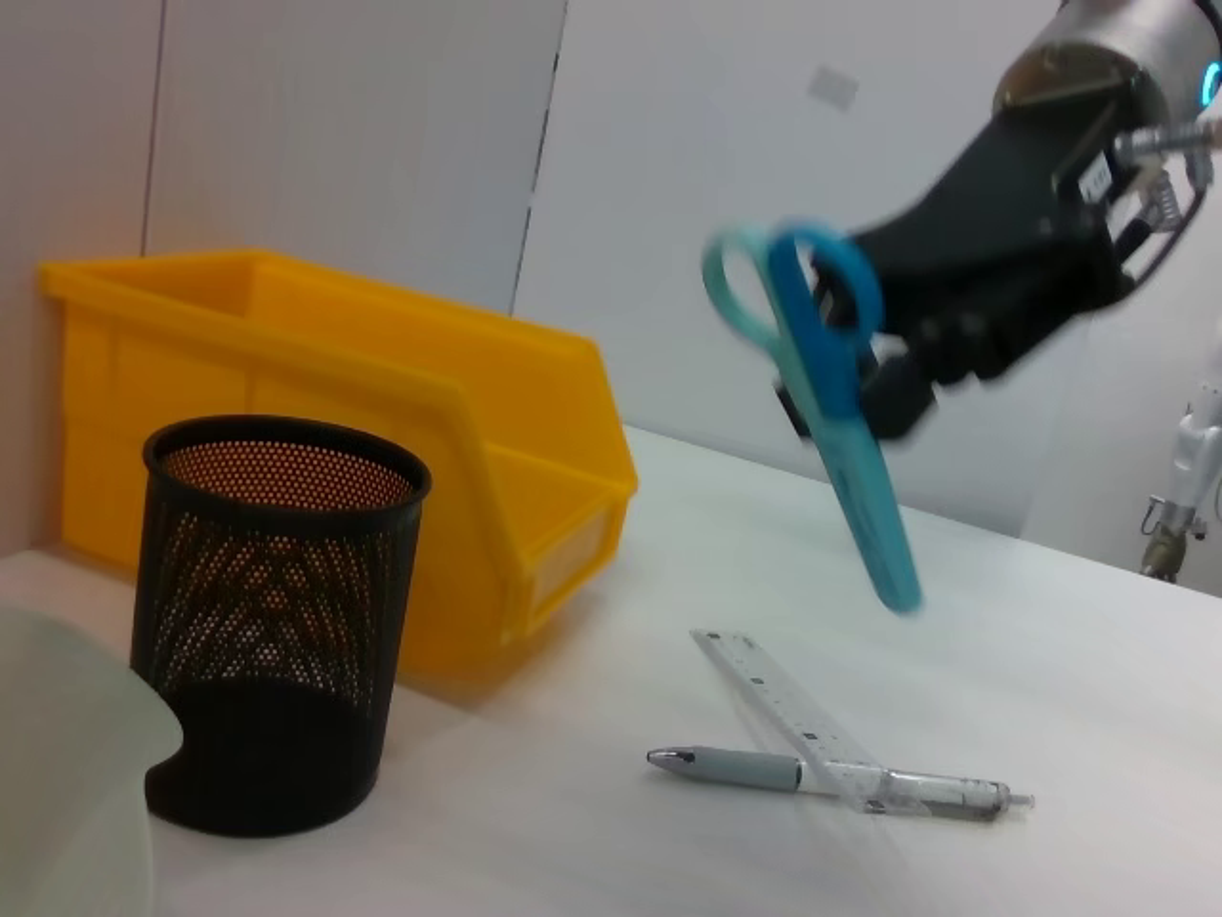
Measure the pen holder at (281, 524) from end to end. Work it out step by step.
True span ≈ 12.9 cm
Endpoints: (264, 835), (289, 419)
Span in pixels = √((289 - 264)² + (835 - 419)²) = 417 px
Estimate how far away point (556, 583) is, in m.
0.466
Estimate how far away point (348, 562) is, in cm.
32.6
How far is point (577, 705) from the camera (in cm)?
45.7
